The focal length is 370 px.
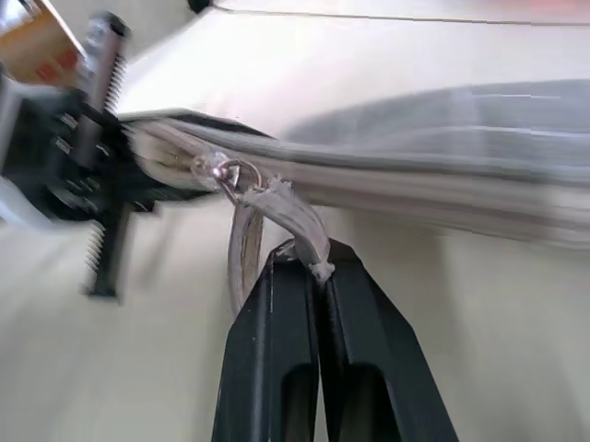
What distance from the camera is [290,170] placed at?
94mm

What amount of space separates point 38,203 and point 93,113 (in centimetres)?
4.2

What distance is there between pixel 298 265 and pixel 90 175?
117mm

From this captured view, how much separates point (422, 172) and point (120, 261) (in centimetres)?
13.3

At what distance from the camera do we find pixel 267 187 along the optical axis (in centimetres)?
8.9

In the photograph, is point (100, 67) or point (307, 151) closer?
point (307, 151)

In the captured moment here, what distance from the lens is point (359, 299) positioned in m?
0.065

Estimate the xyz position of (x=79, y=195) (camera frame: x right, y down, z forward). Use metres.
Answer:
(-0.086, -0.010, 0.149)

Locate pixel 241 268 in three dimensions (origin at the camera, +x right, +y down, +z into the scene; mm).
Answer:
(-14, 14, 104)

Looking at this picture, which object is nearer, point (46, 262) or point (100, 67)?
point (100, 67)

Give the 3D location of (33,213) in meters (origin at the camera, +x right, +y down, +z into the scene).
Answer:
(-0.103, -0.003, 0.145)

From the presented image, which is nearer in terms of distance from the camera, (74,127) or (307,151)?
(307,151)

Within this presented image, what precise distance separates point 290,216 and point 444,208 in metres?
0.034

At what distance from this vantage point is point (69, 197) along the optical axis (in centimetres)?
14.7

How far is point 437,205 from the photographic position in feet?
0.263

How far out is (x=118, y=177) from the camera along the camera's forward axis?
0.513 feet

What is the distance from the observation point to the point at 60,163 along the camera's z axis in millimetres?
140

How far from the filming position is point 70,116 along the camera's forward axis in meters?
0.140

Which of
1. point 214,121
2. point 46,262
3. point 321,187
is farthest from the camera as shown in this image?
point 46,262

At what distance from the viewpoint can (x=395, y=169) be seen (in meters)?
0.083

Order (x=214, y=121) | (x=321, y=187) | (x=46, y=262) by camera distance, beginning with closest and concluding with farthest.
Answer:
(x=321, y=187) < (x=214, y=121) < (x=46, y=262)

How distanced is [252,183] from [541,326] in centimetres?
9.5

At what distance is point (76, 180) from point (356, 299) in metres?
0.130
